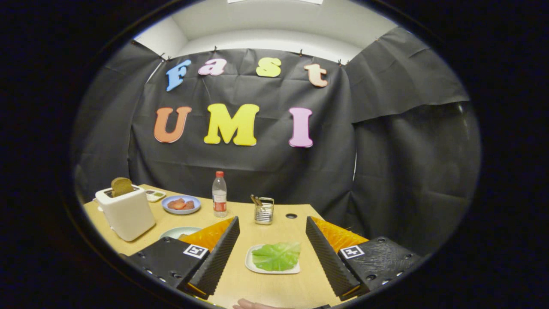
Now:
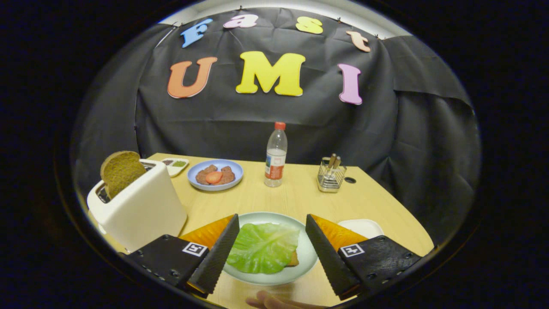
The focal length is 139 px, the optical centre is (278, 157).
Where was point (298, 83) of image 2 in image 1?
[253, 133]
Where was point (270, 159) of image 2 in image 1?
[214, 197]
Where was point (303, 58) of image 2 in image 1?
[257, 108]
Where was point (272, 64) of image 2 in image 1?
[231, 116]
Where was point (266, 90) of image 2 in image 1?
[226, 141]
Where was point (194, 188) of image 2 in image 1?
[164, 210]
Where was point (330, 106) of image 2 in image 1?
[281, 152]
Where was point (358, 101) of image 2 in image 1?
[309, 143]
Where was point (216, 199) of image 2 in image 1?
[176, 220]
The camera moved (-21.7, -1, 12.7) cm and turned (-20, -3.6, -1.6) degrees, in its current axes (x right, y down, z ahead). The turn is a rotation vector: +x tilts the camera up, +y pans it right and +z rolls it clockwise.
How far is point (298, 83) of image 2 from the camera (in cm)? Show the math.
Same point in image 1: (253, 133)
Lens distortion: too large to triangulate
Estimated depth ≈ 65.0 cm
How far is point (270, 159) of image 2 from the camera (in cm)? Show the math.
Same point in image 1: (214, 197)
Lens distortion: too large to triangulate
Estimated depth ≈ 44.2 cm
